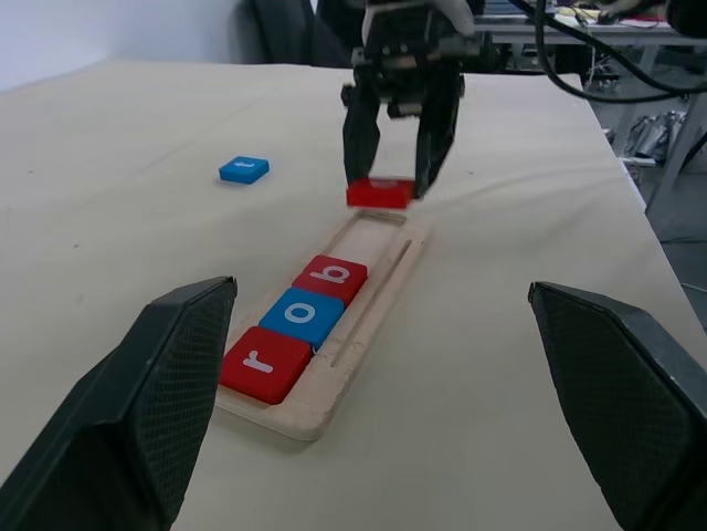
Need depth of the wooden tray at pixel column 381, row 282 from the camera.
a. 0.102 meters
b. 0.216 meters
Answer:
b
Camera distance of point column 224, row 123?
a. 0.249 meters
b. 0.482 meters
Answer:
b
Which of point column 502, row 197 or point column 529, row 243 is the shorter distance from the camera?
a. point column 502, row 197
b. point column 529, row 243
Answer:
b
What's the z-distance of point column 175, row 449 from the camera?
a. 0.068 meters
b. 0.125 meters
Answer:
a
